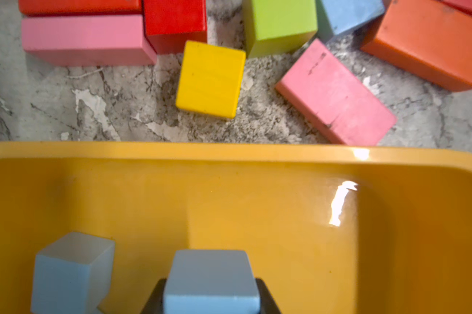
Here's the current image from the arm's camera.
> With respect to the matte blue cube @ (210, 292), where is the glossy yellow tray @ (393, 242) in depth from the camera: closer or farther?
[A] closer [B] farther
B
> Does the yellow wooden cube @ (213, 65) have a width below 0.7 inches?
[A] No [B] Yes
A
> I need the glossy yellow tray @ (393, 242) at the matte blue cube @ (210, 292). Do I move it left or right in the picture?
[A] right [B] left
B
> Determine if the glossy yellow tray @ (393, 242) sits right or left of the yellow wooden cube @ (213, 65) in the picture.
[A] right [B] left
A
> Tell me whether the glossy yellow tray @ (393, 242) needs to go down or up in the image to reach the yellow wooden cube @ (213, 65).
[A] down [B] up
B
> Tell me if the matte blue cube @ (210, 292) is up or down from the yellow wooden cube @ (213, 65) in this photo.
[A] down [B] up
A
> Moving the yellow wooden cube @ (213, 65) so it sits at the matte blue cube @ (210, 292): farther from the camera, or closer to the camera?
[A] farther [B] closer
B
